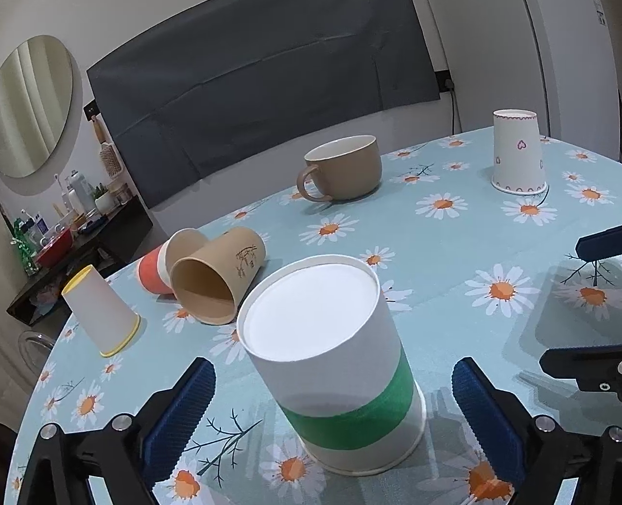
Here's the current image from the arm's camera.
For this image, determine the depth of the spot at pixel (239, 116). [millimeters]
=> 891 millimeters
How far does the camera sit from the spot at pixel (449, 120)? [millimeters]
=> 1009 millimeters
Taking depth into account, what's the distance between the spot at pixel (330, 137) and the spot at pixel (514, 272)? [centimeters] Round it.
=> 90 centimeters
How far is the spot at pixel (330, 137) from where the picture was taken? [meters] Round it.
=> 0.98 meters
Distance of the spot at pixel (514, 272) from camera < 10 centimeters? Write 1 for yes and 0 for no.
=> 0
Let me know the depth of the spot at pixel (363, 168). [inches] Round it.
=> 14 inches
